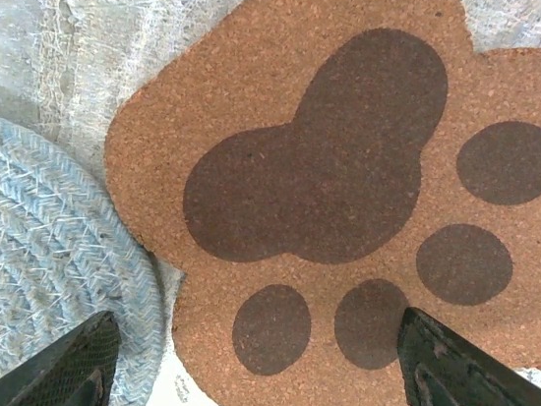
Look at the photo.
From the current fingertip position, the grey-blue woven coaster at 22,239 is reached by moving 5.8 centimetres left, 2.2 centimetres up and 0.7 centimetres forward.
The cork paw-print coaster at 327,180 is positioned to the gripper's right.
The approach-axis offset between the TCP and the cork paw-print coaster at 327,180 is 1.2 centimetres.
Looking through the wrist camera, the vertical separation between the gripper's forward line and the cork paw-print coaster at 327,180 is 3.5 centimetres up.
